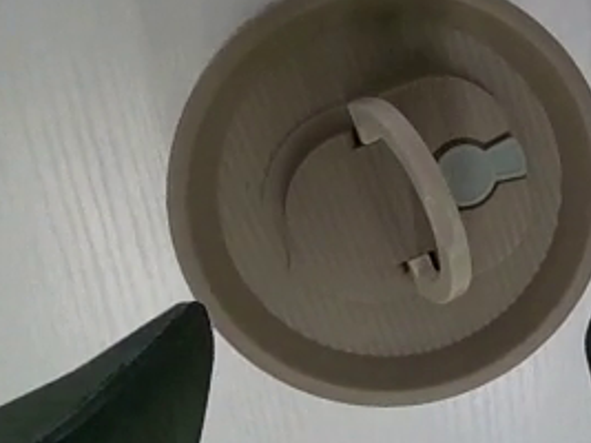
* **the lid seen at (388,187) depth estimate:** 9 inches
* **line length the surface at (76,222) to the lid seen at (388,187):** 5 inches
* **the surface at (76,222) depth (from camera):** 11 inches
